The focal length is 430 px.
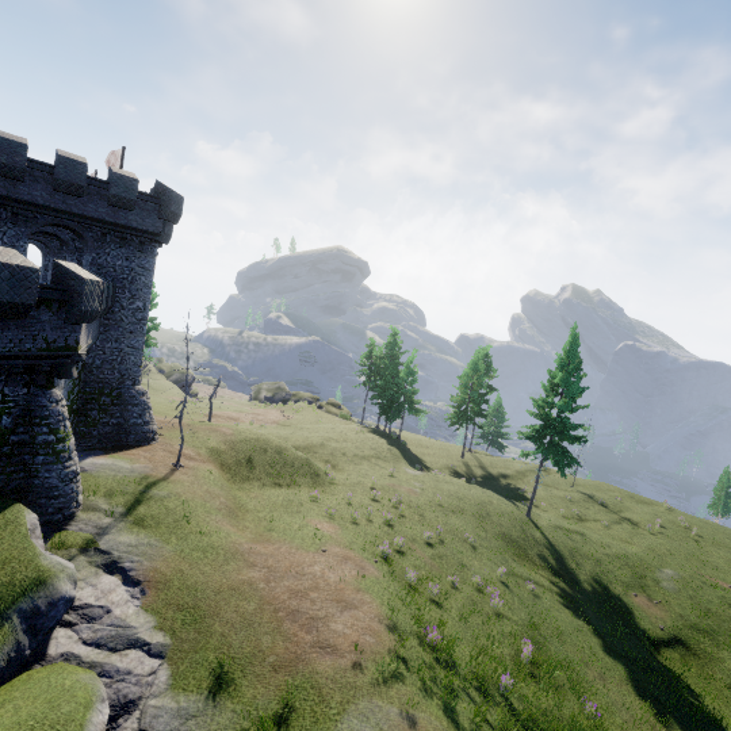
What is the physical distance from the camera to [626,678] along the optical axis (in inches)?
816

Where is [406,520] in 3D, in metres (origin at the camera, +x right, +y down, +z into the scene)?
(2.63, 9.82, 27.89)

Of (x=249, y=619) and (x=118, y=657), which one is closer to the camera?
(x=118, y=657)

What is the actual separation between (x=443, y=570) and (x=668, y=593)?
55.8 ft

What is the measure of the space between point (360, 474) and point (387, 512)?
25.7 ft

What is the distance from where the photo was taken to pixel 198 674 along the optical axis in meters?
12.8

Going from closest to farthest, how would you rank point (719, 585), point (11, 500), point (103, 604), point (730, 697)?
point (103, 604)
point (11, 500)
point (730, 697)
point (719, 585)

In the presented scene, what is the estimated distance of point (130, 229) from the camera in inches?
988

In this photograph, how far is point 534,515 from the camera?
3569cm

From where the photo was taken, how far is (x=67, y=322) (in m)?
16.7

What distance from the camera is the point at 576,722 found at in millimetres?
16192

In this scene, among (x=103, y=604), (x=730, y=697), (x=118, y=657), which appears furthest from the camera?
(x=730, y=697)

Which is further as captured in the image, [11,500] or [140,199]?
[140,199]

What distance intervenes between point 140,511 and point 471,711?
582 inches

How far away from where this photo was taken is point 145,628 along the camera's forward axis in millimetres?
13827

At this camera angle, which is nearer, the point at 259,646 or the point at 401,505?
the point at 259,646

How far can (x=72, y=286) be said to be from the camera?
16548 millimetres

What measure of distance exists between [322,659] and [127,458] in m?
16.1

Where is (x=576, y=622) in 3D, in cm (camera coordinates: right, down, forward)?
(1130, 1374, 2384)

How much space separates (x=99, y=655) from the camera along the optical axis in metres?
12.8

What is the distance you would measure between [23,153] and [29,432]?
14.4 m

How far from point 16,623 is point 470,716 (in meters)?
13.1

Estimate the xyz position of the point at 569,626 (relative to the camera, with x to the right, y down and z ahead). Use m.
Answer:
(10.60, 13.54, 23.12)
